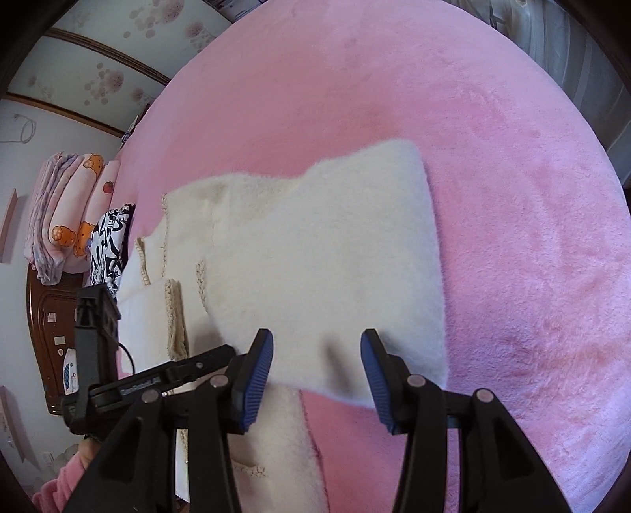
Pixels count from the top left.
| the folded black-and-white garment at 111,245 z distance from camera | 19.6 inches. |
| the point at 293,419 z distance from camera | 8.1 inches. |
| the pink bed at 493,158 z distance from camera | 5.5 inches. |
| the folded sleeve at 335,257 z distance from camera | 7.5 inches. |
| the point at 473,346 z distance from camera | 5.5 inches. |
